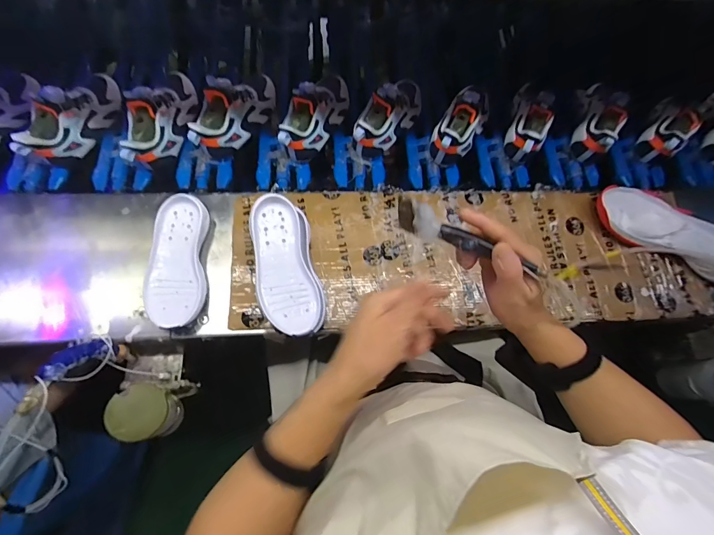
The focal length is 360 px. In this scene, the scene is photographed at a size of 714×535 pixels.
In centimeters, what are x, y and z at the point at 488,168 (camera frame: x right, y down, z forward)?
(24.5, -18.6, 67.4)

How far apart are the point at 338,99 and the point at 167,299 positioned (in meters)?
0.45

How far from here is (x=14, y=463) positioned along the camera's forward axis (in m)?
0.62

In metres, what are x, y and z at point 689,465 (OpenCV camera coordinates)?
(0.203, 0.121, 0.220)

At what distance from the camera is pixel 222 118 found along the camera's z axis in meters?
0.59

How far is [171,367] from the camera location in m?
0.56

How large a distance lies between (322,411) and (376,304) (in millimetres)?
113

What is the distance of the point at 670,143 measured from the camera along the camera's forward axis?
590 mm

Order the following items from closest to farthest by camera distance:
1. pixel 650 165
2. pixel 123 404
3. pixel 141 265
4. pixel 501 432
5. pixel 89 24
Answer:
pixel 501 432 < pixel 123 404 < pixel 141 265 < pixel 650 165 < pixel 89 24

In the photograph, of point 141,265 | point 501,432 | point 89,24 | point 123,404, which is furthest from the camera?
point 89,24

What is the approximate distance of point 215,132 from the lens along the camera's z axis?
58.4 centimetres

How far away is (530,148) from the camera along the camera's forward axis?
0.61 metres

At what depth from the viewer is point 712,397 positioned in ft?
1.82

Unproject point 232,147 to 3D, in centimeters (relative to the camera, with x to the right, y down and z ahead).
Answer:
(-21.3, -20.5, 61.3)

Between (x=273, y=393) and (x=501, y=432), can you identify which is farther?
(x=273, y=393)

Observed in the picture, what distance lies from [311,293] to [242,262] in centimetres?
12.8

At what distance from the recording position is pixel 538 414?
1.584 ft

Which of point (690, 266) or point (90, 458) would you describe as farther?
point (90, 458)

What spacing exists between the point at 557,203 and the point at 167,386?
685mm

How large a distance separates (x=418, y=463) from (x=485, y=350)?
347 millimetres

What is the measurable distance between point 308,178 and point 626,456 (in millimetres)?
569

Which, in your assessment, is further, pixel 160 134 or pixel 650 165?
pixel 650 165

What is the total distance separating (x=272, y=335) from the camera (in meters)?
0.53
